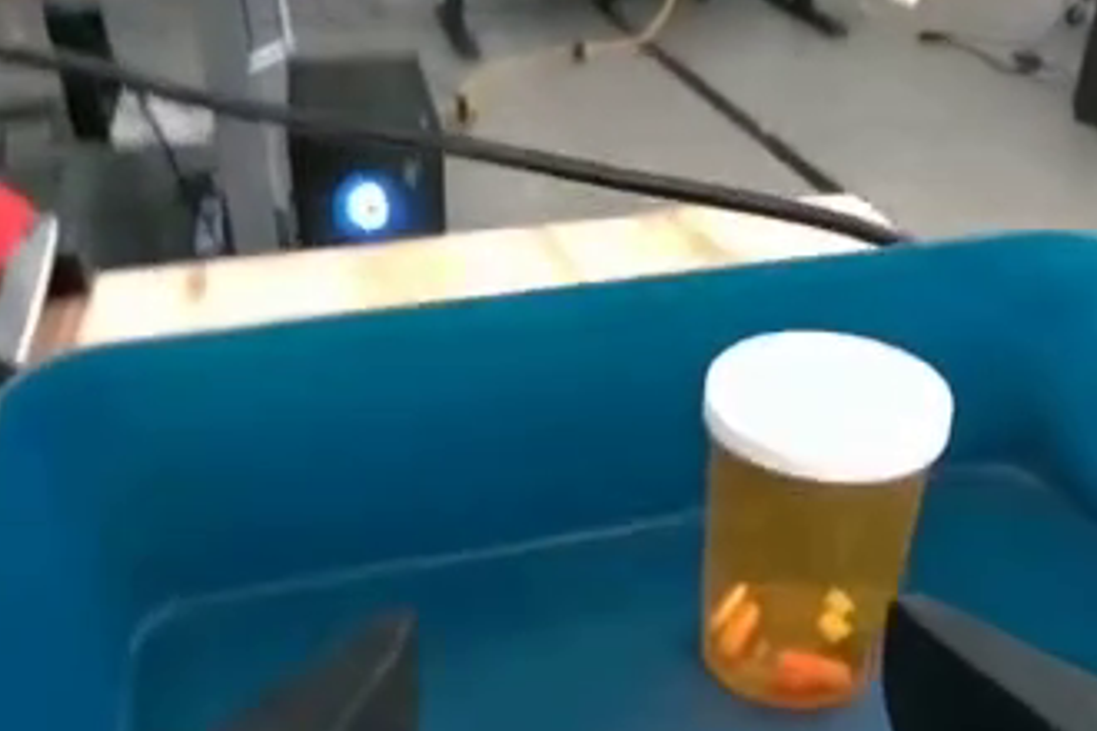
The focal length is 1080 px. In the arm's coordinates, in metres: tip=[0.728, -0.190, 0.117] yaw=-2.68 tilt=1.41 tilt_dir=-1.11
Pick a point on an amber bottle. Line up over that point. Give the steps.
Amber bottle: at (819, 563)
Spot straight below the gripper: below the image
Gap right in the image: about 0.036 m
Gap up in the image: about 0.084 m
Image right, in the arm's axes = (cos(yaw), sin(yaw)) = (cos(-2.68), sin(-2.68)) = (-0.895, -0.445)
Image up, in the arm's axes = (-sin(yaw), cos(yaw)) = (0.445, -0.895)
Move = gap right * image right + gap up * image up = 0.036 * (-0.895, -0.445) + 0.084 * (0.445, -0.895) = (0.005, -0.091) m
Target = tip + move = (0.728, -0.190) + (0.005, -0.091) = (0.733, -0.281) m
Distance to move = sqrt(0.005^2 + (-0.091)^2) = 0.091 m
Lined up to begin with (within 0.02 m)? 0.091 >= 0.02, so no
